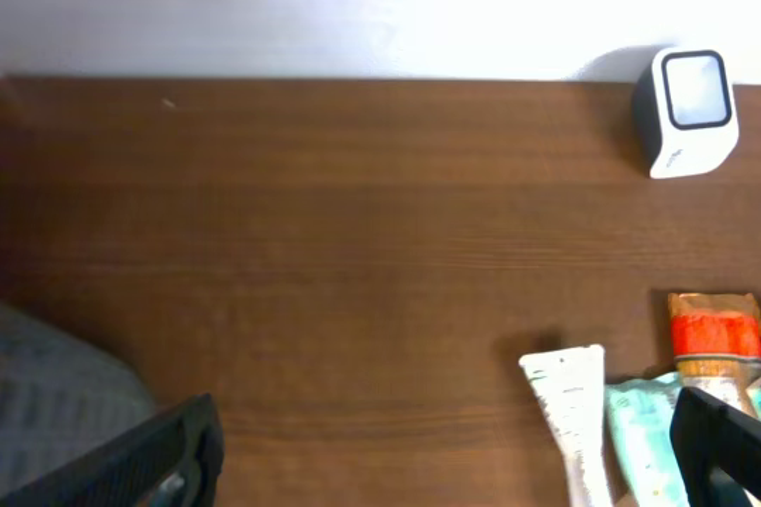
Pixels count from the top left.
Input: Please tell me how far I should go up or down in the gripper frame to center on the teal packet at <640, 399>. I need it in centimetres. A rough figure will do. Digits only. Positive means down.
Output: 23
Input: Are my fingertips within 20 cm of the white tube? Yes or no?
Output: no
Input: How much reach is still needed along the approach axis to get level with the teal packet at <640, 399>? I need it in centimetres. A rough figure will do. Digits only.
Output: 25
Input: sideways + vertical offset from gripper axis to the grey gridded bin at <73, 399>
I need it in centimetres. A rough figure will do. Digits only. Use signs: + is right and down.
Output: [-24, 14]
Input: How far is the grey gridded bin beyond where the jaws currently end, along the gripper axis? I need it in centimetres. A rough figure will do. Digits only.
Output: 15
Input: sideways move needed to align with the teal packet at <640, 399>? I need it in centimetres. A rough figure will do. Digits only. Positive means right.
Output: 18
